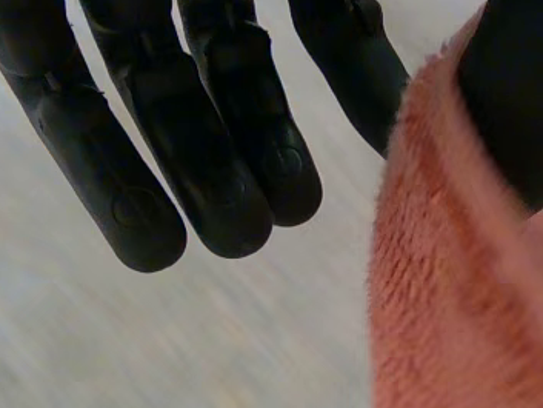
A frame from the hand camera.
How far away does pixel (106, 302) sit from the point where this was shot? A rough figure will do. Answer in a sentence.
The camera is 53 centimetres from pixel (106, 302).

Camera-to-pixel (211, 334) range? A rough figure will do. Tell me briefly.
54 centimetres.

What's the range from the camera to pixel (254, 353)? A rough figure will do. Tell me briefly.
Somewhere near 55 centimetres.

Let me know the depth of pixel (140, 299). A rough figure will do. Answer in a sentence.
That's 54 centimetres.

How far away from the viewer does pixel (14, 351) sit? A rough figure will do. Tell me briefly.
Estimated at 52 centimetres.

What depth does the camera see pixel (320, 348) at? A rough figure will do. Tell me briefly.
Maybe 56 centimetres.

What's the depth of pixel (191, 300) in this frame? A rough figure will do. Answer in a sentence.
Its depth is about 54 centimetres.

